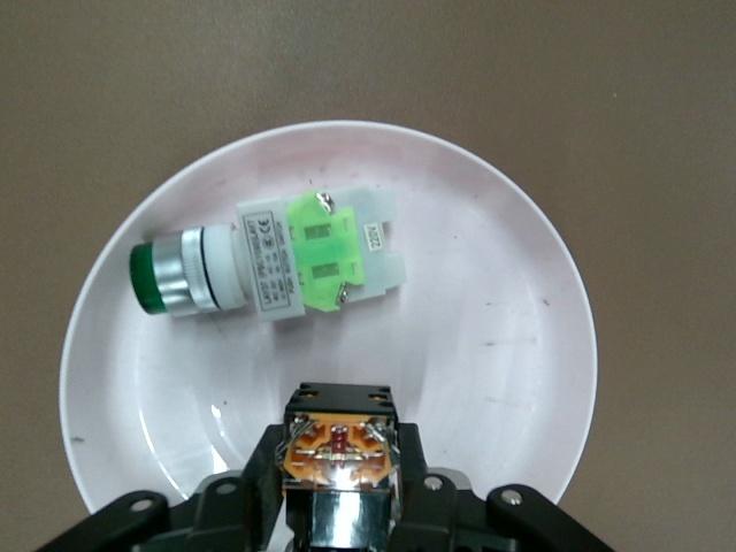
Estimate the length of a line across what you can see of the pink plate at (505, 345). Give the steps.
True span ≈ 17.6 cm
Edges: (70, 318), (590, 309)
Apparent span = sqrt((590 - 70)^2 + (318 - 309)^2) = 520 px
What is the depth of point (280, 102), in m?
0.16
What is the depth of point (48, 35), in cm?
14.2
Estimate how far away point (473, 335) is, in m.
0.17
